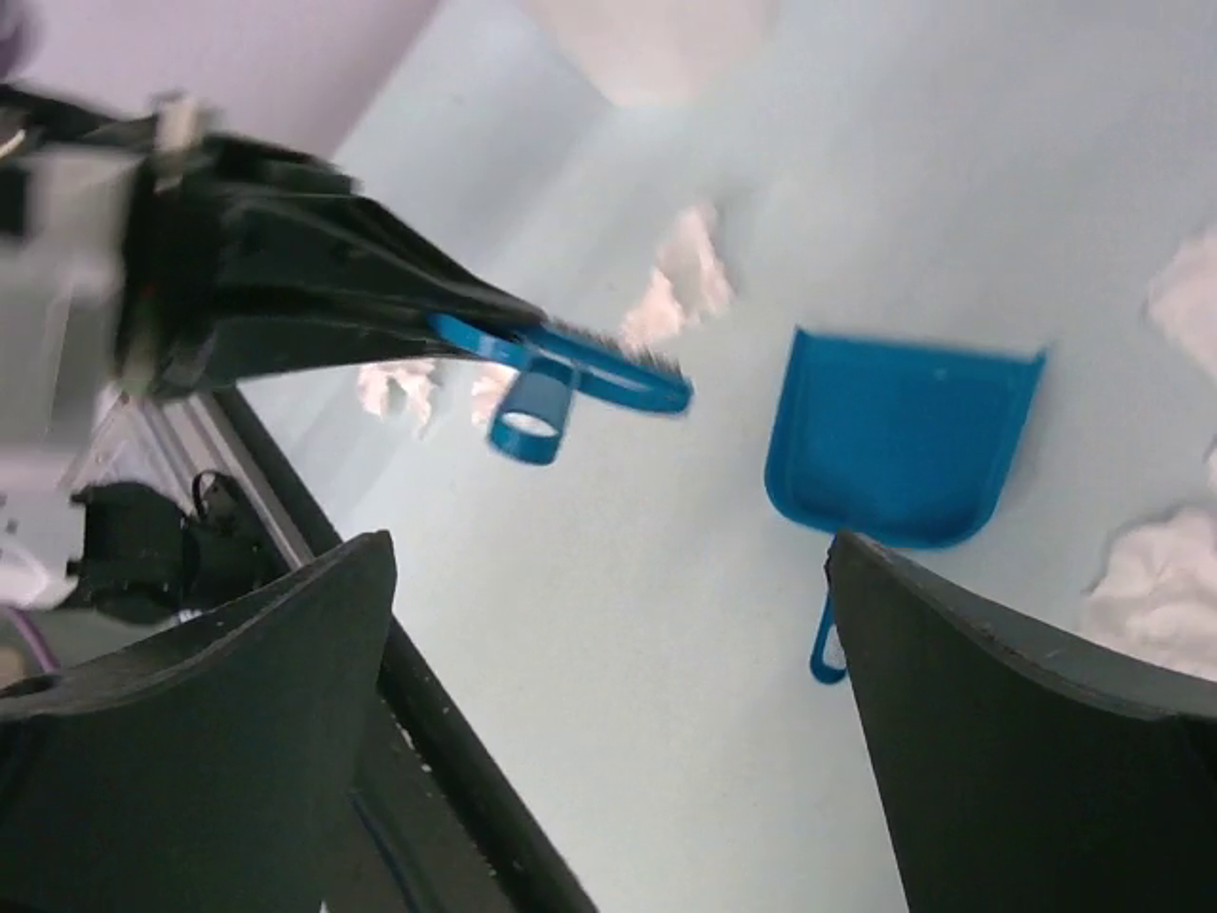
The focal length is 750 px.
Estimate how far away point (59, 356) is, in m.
0.150
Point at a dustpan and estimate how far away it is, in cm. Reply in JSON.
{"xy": [894, 442], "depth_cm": 39.5}
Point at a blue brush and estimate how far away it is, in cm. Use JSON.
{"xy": [560, 360], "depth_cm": 25.1}
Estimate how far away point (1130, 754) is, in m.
0.061
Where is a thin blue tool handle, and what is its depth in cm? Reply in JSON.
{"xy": [826, 655], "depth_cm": 38.5}
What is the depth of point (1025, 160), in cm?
40.1
